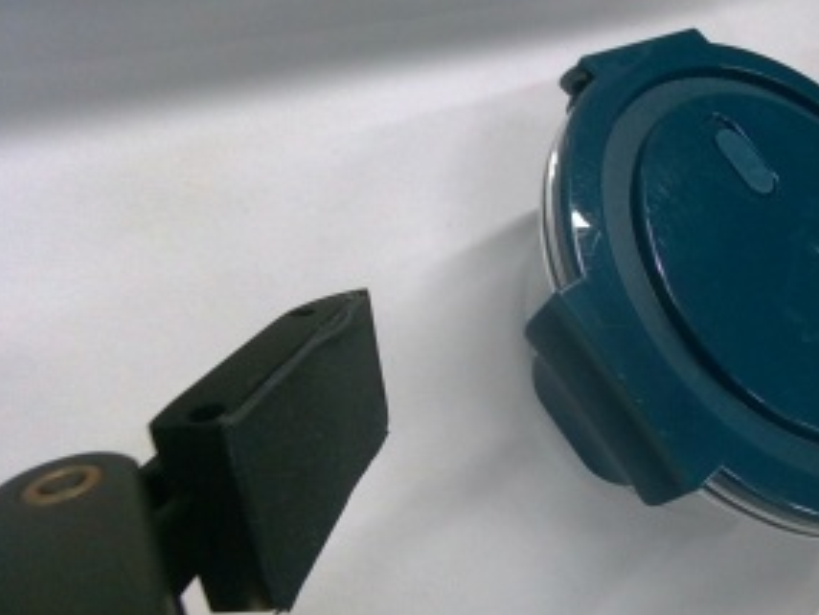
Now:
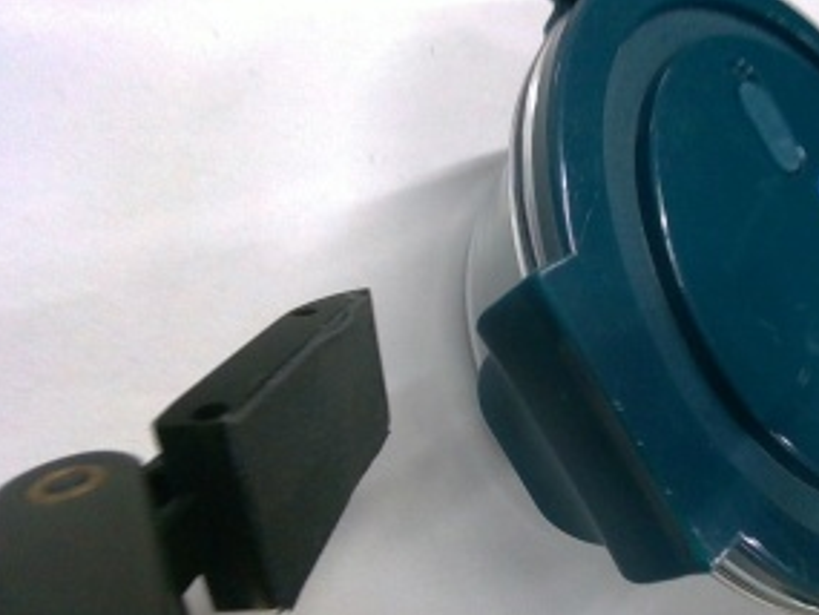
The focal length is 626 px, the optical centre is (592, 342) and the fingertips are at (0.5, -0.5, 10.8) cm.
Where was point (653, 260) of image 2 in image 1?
[648, 275]
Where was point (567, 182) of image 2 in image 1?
[576, 227]
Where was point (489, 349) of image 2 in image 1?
[536, 350]
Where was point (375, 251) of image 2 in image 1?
[458, 293]
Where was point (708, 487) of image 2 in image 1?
[696, 431]
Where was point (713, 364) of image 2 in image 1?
[700, 343]
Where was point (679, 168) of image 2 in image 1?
[665, 204]
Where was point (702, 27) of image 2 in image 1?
[686, 92]
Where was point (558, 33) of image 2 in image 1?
[570, 115]
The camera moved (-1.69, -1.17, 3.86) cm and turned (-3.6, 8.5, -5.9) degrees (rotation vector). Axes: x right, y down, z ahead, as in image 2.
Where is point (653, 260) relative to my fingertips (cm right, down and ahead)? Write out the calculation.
In image 1: (648, 275)
Lens distortion: small
Without the rotation = (648, 275) rotated by (3.6, -8.5, 5.9) degrees = (564, 237)
Disparity in x = 564 - 653 = -89 px
Pixels from centre = 564 - 592 = -28 px
Depth = (focal length × move right - pixels from centre × move ahead) / disparity = (626 × (-1.69) - (-28) × 3.86) / (-89) = (-1057.94 - (-108.08)) / (-89) = -949.86 / (-89) = 10.7 cm
Right of the camera = (x - centre x) × depth / focal length = (653 - 592) × 10.7 / 626 = 1.0 cm
Down from the camera = (y - centre y) × depth / focal length = (260 - 342) × 10.7 / 626 = -1.4 cm
From the fingertips = (right, down, depth) - fingertips = (1.0, -1.4, 10.7) - (0.5, -0.5, 10.8) = (0.5, -0.9, -0.1) cm
Would the fingertips close on that exact spot? yes
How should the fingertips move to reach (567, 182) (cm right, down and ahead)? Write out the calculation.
In image 1: (576, 227)
Lens distortion: small
Without the rotation = (576, 227) rotated by (3.6, -8.5, 5.9) degrees = (496, 178)
Disparity in x = 496 - 567 = -71 px
Pixels from centre = 496 - 592 = -96 px
Depth = (focal length × move right - pixels from centre × move ahead) / disparity = (626 × (-1.69) - (-96) × 3.86) / (-71) = (-1057.94 - (-370.56)) / (-71) = -687.38 / (-71) = 9.7 cm
Right of the camera = (x - centre x) × depth / focal length = (567 - 592) × 9.7 / 626 = -0.4 cm
Down from the camera = (y - centre y) × depth / focal length = (182 - 342) × 9.7 / 626 = -2.5 cm
From the fingertips = (right, down, depth) - fingertips = (-0.4, -2.5, 9.7) - (0.5, -0.5, 10.8) = (-0.9, -2.0, -1.1) cm
Would the fingertips close on that exact spot? no
